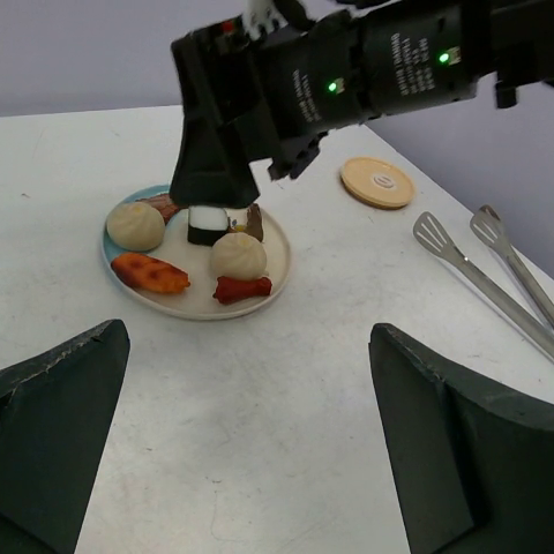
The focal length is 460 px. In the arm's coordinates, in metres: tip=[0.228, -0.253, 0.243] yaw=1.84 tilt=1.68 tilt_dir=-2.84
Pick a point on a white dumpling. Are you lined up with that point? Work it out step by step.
White dumpling: pixel (136, 227)
Going straight down, the gripper lands at: (170, 544)
Gap right in the picture ≈ -0.081 m
Gap up in the picture ≈ 0.269 m
Picture right, in the arm's axes = (cos(yaw), sin(yaw)) = (cos(1.84), sin(1.84)) = (-0.266, 0.964)
Picture up, in the arm's axes = (-sin(yaw), cos(yaw)) = (-0.964, -0.266)
Move = gap right * picture right + gap up * picture up = -0.081 * (-0.266, 0.964) + 0.269 * (-0.964, -0.266) = (-0.238, -0.150) m
Target = tip + move = (0.228, -0.253) + (-0.238, -0.150) = (-0.010, -0.403) m
Distance to move = sqrt((-0.238)^2 + (-0.150)^2) = 0.281 m
Lined up (within 0.02 m)? 0.281 >= 0.02, so no
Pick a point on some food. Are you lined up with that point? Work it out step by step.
Food: pixel (141, 271)
Going straight down, the gripper lands at: (170, 544)
Gap right in the picture ≈ -0.066 m
Gap up in the picture ≈ 0.219 m
Picture right, in the arm's axes = (cos(yaw), sin(yaw)) = (cos(1.84), sin(1.84)) = (-0.266, 0.964)
Picture up, in the arm's axes = (-sin(yaw), cos(yaw)) = (-0.964, -0.266)
Move = gap right * picture right + gap up * picture up = -0.066 * (-0.266, 0.964) + 0.219 * (-0.964, -0.266) = (-0.194, -0.122) m
Target = tip + move = (0.228, -0.253) + (-0.194, -0.122) = (0.034, -0.375) m
Distance to move = sqrt((-0.194)^2 + (-0.122)^2) = 0.229 m
Lined up (within 0.02 m)? 0.229 >= 0.02, so no
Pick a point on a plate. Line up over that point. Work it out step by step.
Plate: pixel (195, 302)
Going straight down, the gripper lands at: (170, 544)
Gap right in the picture ≈ -0.010 m, ignoring height (the point only appears right of the landing spot because of the viewpoint)
Gap up in the picture ≈ 0.211 m
Picture right, in the arm's axes = (cos(yaw), sin(yaw)) = (cos(1.84), sin(1.84)) = (-0.266, 0.964)
Picture up, in the arm's axes = (-sin(yaw), cos(yaw)) = (-0.964, -0.266)
Move = gap right * picture right + gap up * picture up = -0.010 * (-0.266, 0.964) + 0.211 * (-0.964, -0.266) = (-0.201, -0.066) m
Target = tip + move = (0.228, -0.253) + (-0.201, -0.066) = (0.027, -0.319) m
Distance to move = sqrt((-0.201)^2 + (-0.066)^2) = 0.212 m
Lined up already (within 0.02 m)? 0.212 >= 0.02, so no
